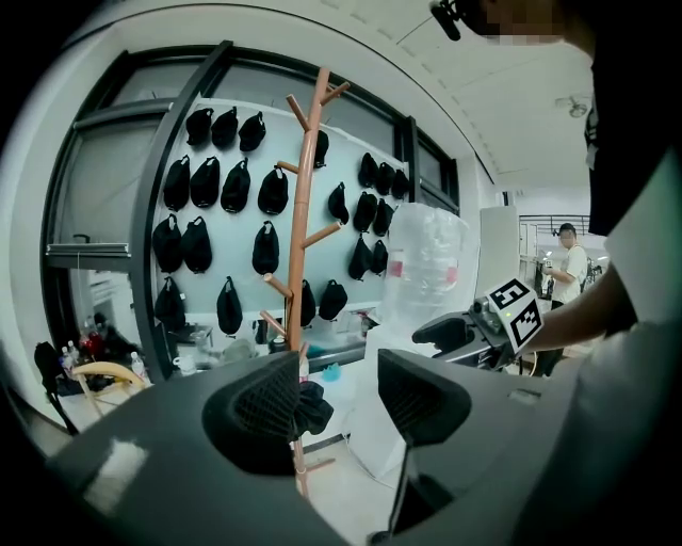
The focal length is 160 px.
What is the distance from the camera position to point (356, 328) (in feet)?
4.548

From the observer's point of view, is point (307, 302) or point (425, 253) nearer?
point (425, 253)

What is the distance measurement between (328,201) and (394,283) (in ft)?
2.159

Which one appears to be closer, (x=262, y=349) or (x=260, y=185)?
(x=260, y=185)

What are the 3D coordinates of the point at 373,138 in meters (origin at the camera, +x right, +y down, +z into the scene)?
(0.278, -1.148, 1.128)

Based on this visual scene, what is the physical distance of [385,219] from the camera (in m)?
1.089

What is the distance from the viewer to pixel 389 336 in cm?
56.5

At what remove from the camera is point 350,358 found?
3.584 ft

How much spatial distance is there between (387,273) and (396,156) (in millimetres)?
1311

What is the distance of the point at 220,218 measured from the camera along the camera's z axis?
0.673 m

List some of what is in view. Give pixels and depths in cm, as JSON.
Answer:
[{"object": "coat stand", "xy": [302, 214], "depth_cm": 32.9}, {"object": "umbrella", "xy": [312, 407], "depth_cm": 31.2}]

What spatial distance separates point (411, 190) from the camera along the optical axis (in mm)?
1201

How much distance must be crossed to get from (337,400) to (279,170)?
1.328 meters

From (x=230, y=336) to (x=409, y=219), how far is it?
3.245ft

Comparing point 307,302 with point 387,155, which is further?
point 387,155

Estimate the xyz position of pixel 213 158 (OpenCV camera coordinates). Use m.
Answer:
(-0.645, -0.578, 0.585)

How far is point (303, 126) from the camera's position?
0.984 feet

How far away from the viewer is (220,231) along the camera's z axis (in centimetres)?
68.1
